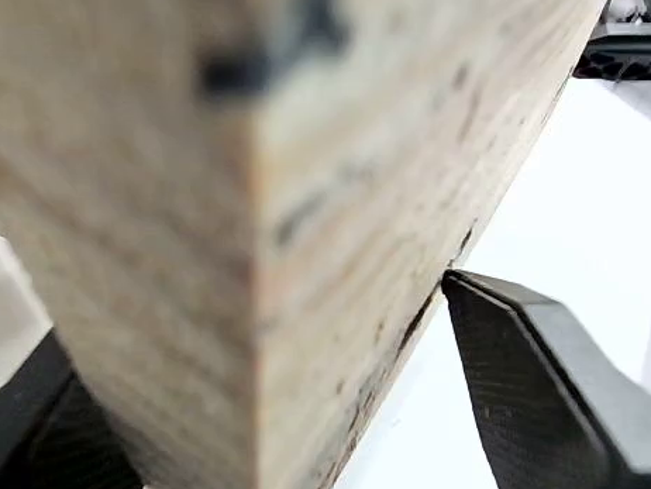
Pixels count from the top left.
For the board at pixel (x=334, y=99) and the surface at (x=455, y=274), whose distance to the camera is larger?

the surface at (x=455, y=274)

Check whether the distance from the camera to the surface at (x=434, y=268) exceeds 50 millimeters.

yes

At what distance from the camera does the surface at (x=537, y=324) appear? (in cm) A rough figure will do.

7 centimeters

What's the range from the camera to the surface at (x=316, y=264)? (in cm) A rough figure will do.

4 centimeters

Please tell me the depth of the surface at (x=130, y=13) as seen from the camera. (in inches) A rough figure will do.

1 inch

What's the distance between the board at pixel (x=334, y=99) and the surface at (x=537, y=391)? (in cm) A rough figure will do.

5 centimeters

